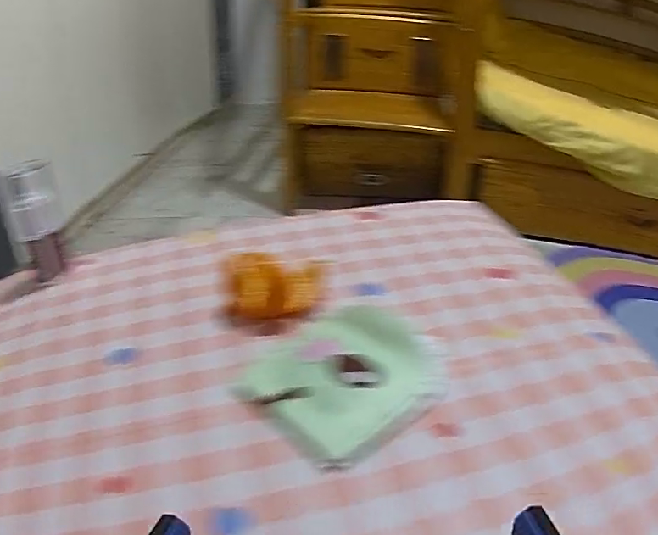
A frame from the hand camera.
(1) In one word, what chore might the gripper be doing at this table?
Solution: Tidying
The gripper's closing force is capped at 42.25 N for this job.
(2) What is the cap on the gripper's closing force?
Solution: The closing force is capped at 42.25 N.
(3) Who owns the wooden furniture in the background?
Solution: Can't tell from the photo.
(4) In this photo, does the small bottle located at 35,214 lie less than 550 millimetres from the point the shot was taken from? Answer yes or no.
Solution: yes
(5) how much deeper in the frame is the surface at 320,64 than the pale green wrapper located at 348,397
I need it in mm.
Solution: 1321 millimetres
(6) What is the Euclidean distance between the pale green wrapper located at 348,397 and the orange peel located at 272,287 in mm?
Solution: 84 millimetres
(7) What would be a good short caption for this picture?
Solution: Odds and ends on a checkered tablecloth
